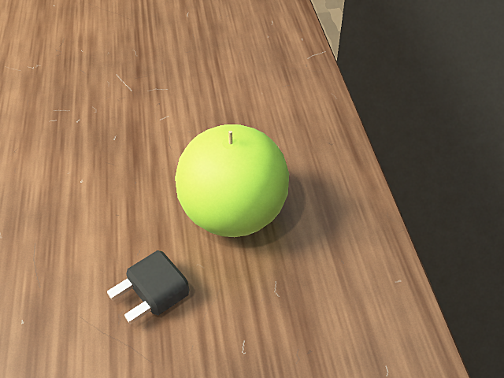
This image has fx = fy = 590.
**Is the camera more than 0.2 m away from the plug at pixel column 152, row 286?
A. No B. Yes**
B

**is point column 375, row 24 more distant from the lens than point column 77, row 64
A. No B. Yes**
B

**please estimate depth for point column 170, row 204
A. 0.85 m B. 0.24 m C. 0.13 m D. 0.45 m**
D

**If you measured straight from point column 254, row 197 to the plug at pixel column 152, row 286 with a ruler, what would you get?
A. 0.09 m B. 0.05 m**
A

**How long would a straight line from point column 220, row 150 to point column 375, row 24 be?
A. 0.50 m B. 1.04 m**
B

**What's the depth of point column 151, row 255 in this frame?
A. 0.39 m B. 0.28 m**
A

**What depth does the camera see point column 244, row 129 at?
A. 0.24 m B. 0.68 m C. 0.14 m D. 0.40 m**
D

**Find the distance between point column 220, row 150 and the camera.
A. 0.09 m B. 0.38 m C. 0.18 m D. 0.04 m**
B

